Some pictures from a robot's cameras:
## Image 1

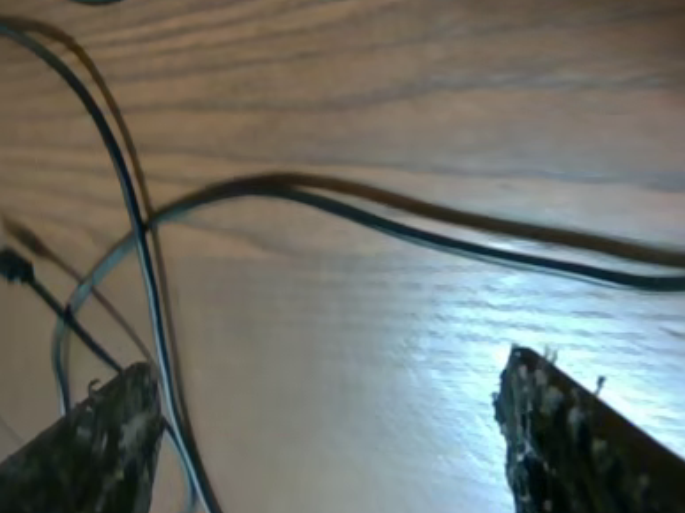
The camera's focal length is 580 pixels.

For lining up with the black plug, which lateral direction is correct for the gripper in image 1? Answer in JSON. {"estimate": "left"}
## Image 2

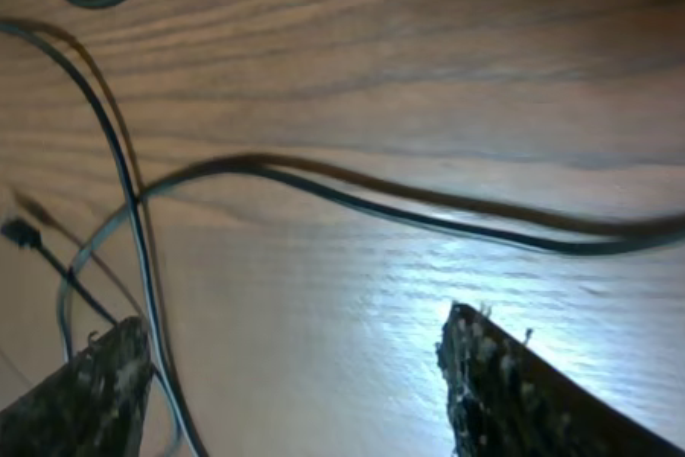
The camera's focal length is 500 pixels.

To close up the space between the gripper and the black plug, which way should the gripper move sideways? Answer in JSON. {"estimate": "left"}
